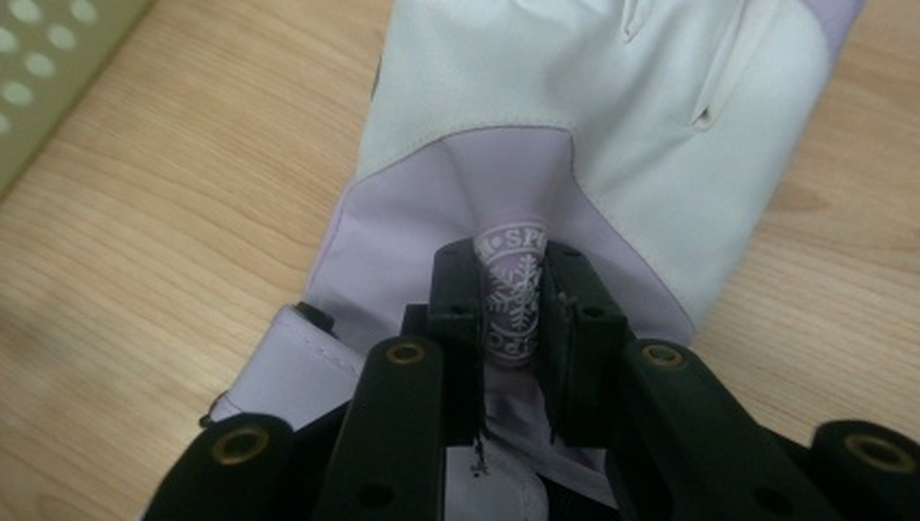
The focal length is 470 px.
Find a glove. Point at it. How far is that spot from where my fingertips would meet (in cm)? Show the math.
Where the fingertips would meet: pixel (496, 287), depth ~ 11.2 cm
Glove: pixel (634, 159), depth ~ 10.1 cm
Ahead = object depth - fingertip depth = 10.1 - 11.2 = -1.1 cm
Right of the fingertips ~ 2.9 cm
Down from the fingertips ~ -2.8 cm
Distance = sqrt(ahead**2 + right**2 + down**2) = sqrt((-1.1)**2 + 2.9**2 + (-2.8)**2) = 4.2 cm
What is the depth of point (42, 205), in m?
0.206
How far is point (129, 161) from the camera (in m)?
0.207
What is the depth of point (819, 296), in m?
0.160
